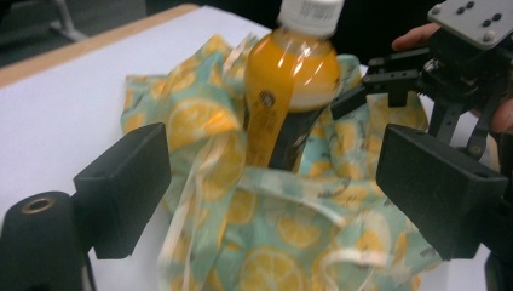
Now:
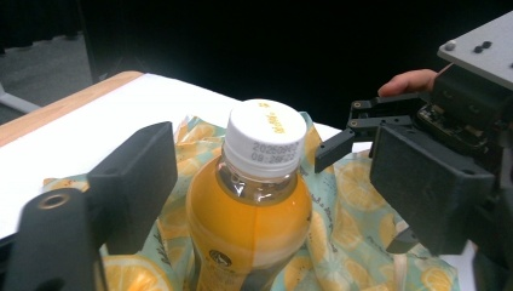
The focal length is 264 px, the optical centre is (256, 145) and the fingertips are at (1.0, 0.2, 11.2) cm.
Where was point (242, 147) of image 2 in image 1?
[295, 4]
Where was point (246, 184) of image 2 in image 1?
[293, 39]
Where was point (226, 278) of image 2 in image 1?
[268, 123]
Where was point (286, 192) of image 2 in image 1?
[322, 53]
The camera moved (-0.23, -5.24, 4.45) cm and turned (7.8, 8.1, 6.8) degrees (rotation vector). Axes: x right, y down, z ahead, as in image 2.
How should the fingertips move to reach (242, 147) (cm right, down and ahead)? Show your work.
In image 1: (295, 4)
Lens distortion: small
Corrected for the turn = (295, 4) rotated by (-7.8, -8.1, -6.8) degrees = (242, 47)
Disparity in y = 47 - 147 = -100 px
Pixels from centre = 47 - 145 = -98 px
Depth = (focal length · move down - pixels from centre · move ahead) / disparity = (264 · (-5.24) - (-98) · 4.45) / (-100) = (-1383.36 - (-436.1)) / (-100) = -947.26 / (-100) = 9.5 cm
Right of the camera = (x - centre x) · depth / focal length = (242 - 256) · 9.5 / 264 = -0.5 cm
Down from the camera = (y - centre y) · depth / focal length = (147 - 145) · 9.5 / 264 = 0.1 cm
Offset = (right, down, depth) - fingertips = (-0.5, 0.1, 9.5) - (1.0, 0.2, 11.2) = (-1.5, -0.1, -1.7) cm
If I closed now, would that point be between the fingertips? yes
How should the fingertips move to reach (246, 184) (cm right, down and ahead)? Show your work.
In image 1: (293, 39)
Lens distortion: small
Corrected for the turn = (293, 39) rotated by (-7.8, -8.1, -6.8) degrees = (245, 78)
Disparity in y = 78 - 184 = -106 px
Pixels from centre = 78 - 145 = -67 px
Depth = (focal length · move down - pixels from centre · move ahead) / disparity = (264 · (-5.24) - (-67) · 4.45) / (-106) = (-1383.36 - (-298.15)) / (-106) = -1085.21 / (-106) = 10.2 cm
Right of the camera = (x - centre x) · depth / focal length = (246 - 256) · 10.2 / 264 = -0.4 cm
Down from the camera = (y - centre y) · depth / focal length = (184 - 145) · 10.2 / 264 = 1.5 cm
Offset = (right, down, depth) - fingertips = (-0.4, 1.5, 10.2) - (1.0, 0.2, 11.2) = (-1.4, 1.3, -1.0) cm
If I closed now, would that point be between the fingertips? yes
